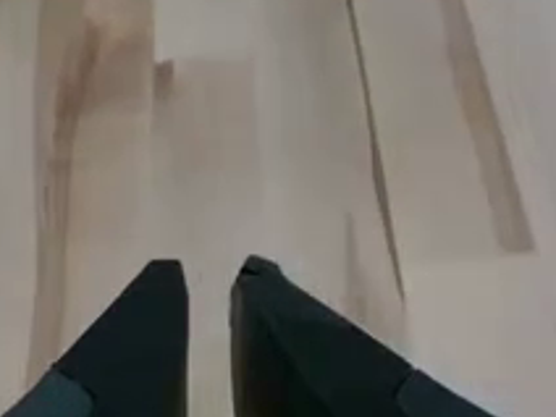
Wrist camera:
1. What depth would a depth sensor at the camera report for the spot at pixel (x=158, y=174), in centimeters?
about 33.3 centimeters
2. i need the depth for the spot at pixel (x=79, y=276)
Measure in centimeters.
about 31.2 centimeters
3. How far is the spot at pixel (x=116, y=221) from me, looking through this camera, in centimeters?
about 32.3 centimeters
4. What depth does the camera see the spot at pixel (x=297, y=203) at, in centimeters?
about 31.8 centimeters
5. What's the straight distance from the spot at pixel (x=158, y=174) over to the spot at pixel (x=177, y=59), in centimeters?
about 6.1 centimeters
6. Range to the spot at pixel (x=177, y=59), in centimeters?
about 36.5 centimeters
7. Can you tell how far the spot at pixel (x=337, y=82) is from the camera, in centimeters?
about 34.6 centimeters
